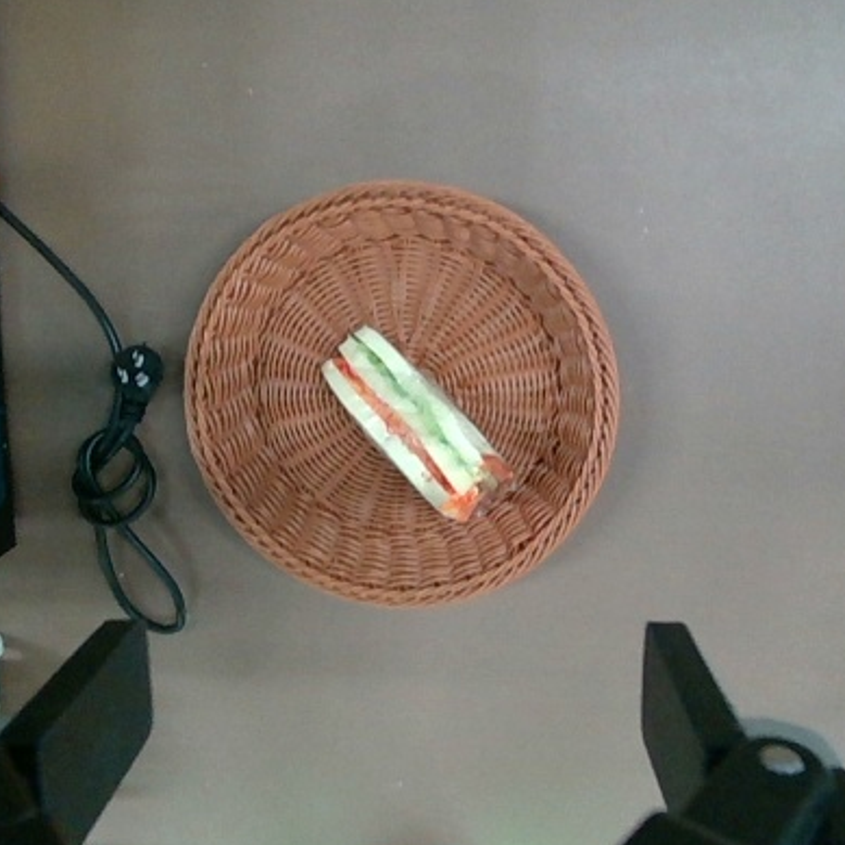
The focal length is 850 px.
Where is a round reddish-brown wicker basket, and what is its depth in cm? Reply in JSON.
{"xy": [287, 376], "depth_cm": 60.9}
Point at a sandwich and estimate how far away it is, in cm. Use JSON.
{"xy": [418, 422], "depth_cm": 52.8}
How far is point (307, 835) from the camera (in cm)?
69.4
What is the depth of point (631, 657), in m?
0.655
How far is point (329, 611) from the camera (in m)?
0.656
